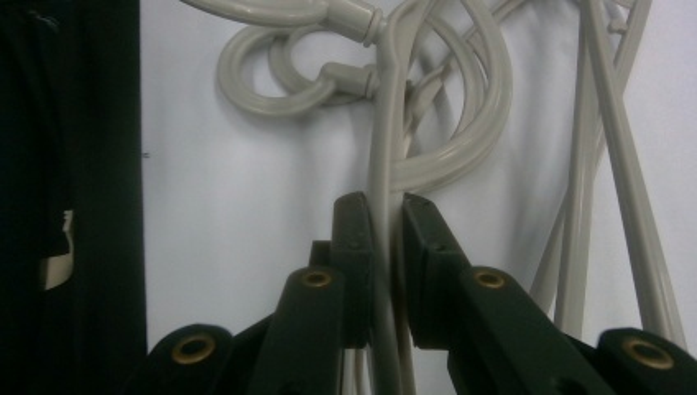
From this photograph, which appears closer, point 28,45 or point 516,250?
point 516,250

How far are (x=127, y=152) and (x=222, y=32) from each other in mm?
84

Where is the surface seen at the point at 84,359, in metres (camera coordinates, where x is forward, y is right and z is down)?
(0.181, -0.134, 0.083)

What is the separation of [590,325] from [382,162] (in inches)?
5.52

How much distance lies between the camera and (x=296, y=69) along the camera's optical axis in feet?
0.651

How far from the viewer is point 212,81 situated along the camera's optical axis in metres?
0.190

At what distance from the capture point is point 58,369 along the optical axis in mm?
182

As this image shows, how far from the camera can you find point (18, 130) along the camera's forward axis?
0.626 ft

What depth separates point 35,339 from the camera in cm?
18.2

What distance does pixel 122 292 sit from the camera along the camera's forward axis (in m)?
0.177

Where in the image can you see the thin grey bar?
[380, 247]

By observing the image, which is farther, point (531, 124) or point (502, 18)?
point (502, 18)

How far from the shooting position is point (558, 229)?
0.184 meters

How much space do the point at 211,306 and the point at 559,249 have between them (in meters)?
0.169

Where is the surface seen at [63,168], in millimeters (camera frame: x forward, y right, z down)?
(197, -158, -16)

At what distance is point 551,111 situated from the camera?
0.699ft

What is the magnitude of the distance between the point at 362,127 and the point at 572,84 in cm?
14.0

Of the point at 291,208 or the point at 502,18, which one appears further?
the point at 502,18
